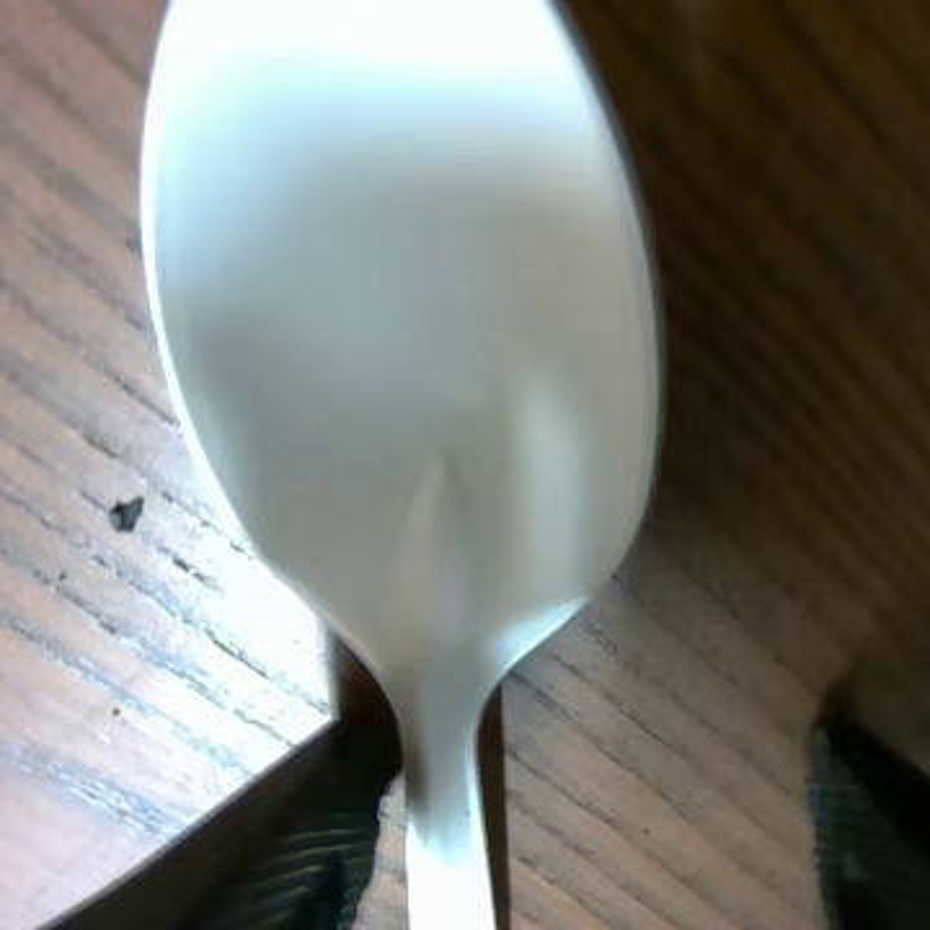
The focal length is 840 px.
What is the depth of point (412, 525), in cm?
7.5
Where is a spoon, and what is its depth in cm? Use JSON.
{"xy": [399, 254], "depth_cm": 6.5}
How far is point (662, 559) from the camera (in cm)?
8.3
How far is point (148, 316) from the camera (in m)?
0.07
